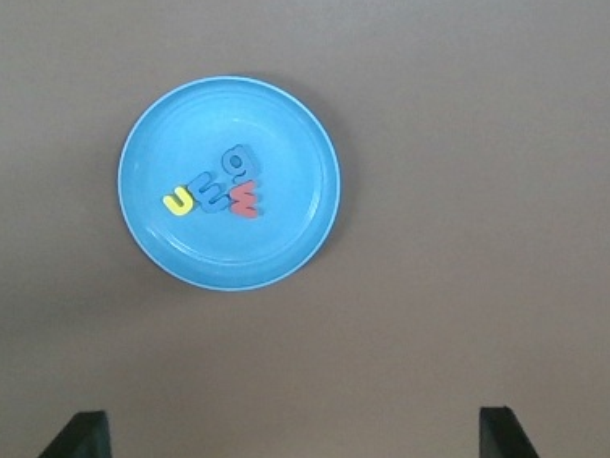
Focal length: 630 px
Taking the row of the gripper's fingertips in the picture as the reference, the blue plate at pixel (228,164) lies above it.
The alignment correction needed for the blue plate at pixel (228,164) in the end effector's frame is 8.6 centimeters left and 3.6 centimeters up.
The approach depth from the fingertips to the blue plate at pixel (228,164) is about 42.0 centimeters.
